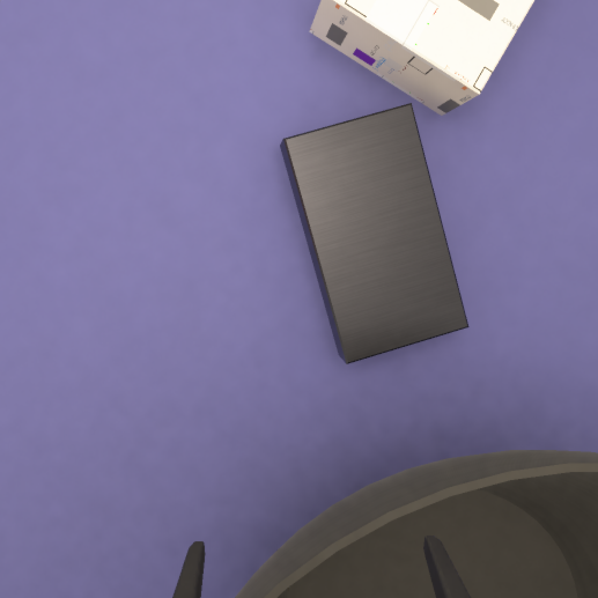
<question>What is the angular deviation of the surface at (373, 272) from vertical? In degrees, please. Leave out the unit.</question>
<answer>90</answer>
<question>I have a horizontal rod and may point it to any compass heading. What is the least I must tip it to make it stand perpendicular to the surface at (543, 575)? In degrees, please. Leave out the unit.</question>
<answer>90</answer>
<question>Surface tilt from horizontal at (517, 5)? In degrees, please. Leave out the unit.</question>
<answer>0</answer>
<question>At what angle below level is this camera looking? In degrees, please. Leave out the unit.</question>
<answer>81</answer>
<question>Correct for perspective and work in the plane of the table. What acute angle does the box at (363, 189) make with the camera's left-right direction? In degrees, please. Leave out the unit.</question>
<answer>74</answer>
